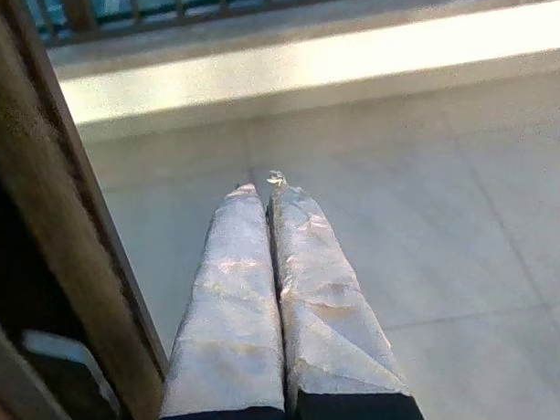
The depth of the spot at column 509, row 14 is 1.8 meters.
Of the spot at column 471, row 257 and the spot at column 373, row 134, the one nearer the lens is the spot at column 471, row 257.
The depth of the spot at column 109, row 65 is 1.6 meters.
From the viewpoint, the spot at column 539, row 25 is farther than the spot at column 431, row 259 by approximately 0.3 meters.
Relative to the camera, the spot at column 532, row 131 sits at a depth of 1.7 meters.
